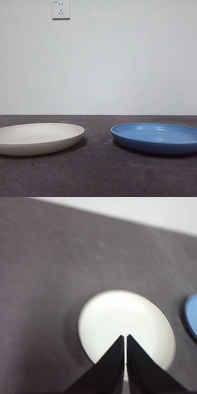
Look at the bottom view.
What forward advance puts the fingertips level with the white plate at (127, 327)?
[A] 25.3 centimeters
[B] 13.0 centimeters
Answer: [A] 25.3 centimeters
